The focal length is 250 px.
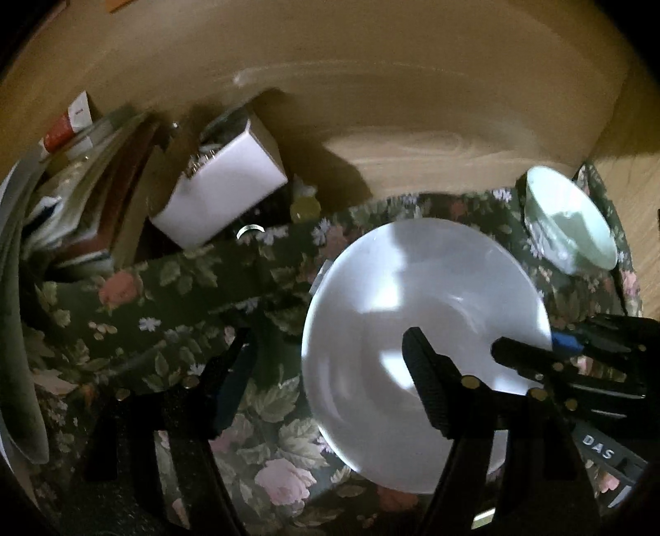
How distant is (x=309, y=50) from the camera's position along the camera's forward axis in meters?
0.113

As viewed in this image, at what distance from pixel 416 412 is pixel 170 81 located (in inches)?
10.03

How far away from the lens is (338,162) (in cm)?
19.6

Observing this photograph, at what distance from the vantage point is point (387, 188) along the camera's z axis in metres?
0.227

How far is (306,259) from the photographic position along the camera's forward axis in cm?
14.2

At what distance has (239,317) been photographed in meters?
0.159

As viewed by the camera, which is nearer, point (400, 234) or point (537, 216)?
point (400, 234)

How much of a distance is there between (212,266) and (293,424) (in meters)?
0.100

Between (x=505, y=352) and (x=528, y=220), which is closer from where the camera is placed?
(x=505, y=352)

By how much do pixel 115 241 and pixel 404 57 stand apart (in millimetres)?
198

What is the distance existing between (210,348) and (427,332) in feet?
0.462

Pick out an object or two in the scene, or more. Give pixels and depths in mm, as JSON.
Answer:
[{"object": "white box", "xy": [223, 194], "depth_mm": 110}, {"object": "small yellowish jar", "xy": [305, 206], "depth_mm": 144}]

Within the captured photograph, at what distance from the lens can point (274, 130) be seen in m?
0.159

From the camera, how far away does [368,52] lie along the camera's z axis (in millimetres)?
118

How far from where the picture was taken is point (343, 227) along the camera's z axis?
152mm

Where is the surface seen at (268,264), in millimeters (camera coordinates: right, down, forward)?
(-31, -1, 125)

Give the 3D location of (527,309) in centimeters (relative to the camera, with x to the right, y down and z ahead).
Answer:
(12.4, 2.7, 12.2)
